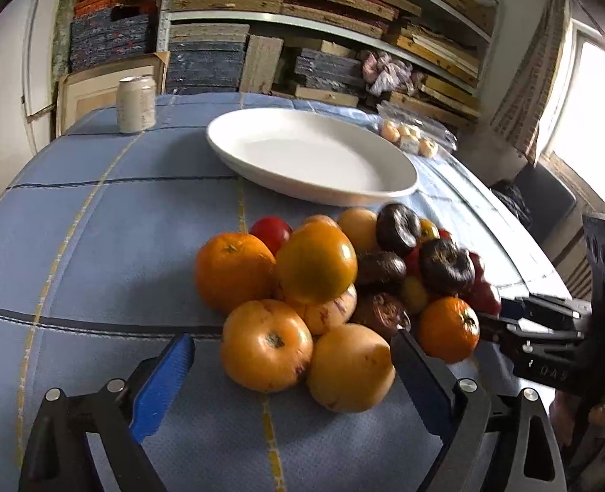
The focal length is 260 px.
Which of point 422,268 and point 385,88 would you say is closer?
point 422,268

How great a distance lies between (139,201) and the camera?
7.76 inches

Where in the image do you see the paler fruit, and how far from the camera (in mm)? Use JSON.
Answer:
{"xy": [350, 367], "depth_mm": 102}

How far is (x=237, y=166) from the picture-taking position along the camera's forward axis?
0.21 m

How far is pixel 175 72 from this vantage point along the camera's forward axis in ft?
3.13

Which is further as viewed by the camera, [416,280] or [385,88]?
[385,88]

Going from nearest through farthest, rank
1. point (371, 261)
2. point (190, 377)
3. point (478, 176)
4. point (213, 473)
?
point (213, 473) < point (190, 377) < point (371, 261) < point (478, 176)

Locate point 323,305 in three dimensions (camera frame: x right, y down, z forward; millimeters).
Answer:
(11, 30, 128)

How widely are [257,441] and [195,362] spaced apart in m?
0.05

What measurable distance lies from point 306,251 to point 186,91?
1.37 m

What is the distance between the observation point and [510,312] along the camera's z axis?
16.1 centimetres

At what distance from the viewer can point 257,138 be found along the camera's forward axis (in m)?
0.32

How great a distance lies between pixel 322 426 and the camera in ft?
0.35

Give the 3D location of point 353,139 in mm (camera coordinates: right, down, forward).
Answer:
(80, -168, 371)

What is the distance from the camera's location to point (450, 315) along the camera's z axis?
135 mm

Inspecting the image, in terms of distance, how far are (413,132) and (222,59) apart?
1.05m

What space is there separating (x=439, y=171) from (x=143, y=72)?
50.39 inches

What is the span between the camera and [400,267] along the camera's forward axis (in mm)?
156
